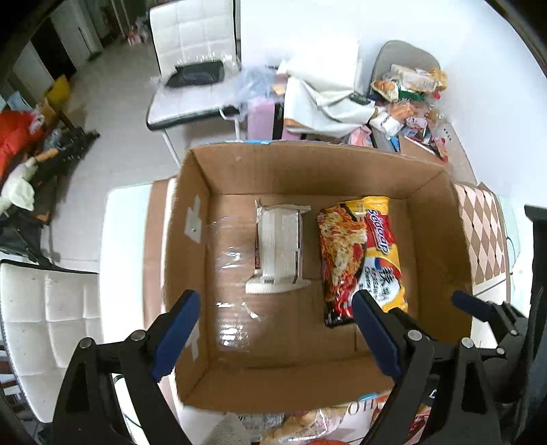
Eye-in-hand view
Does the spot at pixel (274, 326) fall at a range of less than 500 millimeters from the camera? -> yes
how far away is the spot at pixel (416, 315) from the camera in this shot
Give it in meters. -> 0.264 meters
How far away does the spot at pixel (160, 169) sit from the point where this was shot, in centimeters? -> 105.1 centimeters
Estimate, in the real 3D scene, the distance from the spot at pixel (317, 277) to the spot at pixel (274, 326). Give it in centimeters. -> 8.5 centimeters
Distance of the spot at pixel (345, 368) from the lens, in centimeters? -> 20.8 centimeters
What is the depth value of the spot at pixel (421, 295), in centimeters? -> 26.6 centimeters
